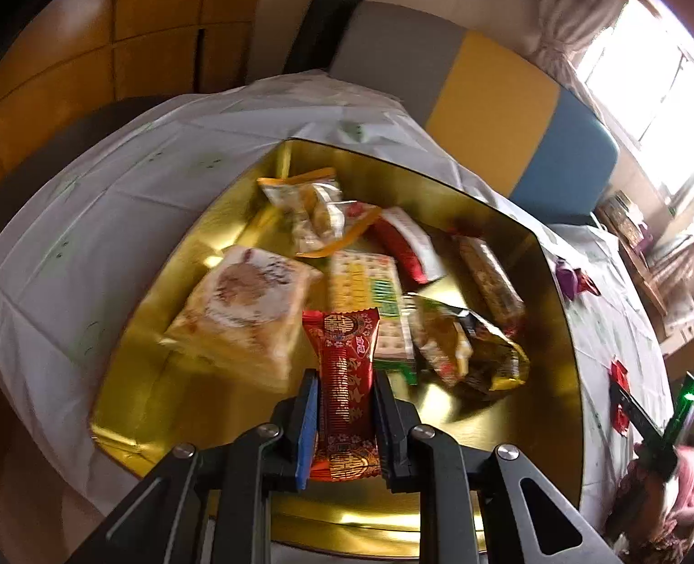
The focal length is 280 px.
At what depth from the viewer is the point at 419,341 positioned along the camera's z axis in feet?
0.56

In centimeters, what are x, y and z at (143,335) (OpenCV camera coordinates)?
(-10.2, 2.5, 11.1)

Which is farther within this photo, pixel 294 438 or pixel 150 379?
pixel 150 379

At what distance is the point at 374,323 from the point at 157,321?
113 mm

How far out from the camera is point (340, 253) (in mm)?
199

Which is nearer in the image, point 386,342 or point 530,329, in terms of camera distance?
point 386,342

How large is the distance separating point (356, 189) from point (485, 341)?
18.1 centimetres

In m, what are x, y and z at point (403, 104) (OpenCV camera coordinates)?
(0.186, -0.584, 0.768)

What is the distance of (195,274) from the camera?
155 millimetres

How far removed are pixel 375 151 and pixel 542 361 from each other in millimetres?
319

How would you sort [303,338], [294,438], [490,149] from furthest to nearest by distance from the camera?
[490,149] → [303,338] → [294,438]

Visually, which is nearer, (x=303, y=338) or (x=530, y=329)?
(x=303, y=338)

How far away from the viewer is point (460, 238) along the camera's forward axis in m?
0.25

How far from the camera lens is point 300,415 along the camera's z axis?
0.08 meters

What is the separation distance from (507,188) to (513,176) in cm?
5.4

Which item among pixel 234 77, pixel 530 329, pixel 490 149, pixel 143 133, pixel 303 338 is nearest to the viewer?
pixel 303 338

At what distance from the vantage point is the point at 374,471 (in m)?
0.09

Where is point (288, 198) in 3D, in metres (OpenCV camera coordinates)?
(-0.046, -0.068, 0.214)

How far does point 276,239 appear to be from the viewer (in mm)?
217

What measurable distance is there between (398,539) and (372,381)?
0.341ft

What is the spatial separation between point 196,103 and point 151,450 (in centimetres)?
52.5

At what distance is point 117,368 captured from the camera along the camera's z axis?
0.09 metres

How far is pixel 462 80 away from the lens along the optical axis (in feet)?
2.19
